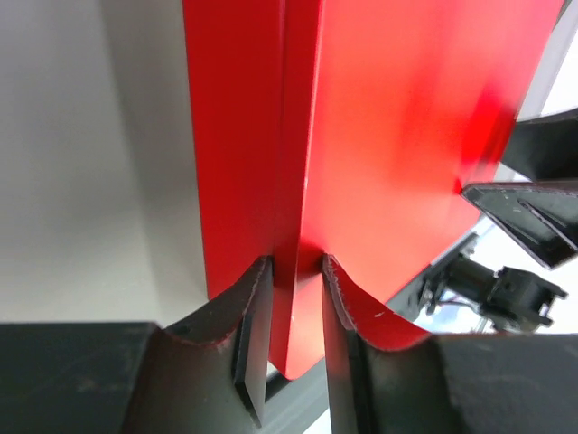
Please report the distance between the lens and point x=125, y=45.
Roughly 12.0 centimetres from the viewpoint.
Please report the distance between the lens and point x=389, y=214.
Roughly 17.4 centimetres from the viewpoint.
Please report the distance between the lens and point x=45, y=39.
Roughly 10.4 centimetres from the viewpoint.
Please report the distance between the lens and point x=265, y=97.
Roughly 10.8 centimetres from the viewpoint.
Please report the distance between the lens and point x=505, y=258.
Roughly 82.9 centimetres from the viewpoint.
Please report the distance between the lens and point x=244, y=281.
Roughly 10.9 centimetres from the viewpoint.
